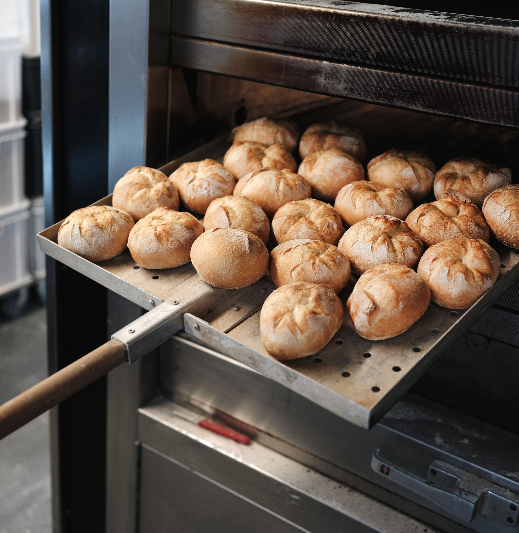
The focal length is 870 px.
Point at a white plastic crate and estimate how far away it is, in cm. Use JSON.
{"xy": [33, 240], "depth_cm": 267.5}
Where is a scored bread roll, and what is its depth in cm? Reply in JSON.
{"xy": [448, 219], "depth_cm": 104.3}
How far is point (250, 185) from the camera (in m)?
1.124
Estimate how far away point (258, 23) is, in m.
1.114
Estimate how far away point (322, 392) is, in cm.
87.1
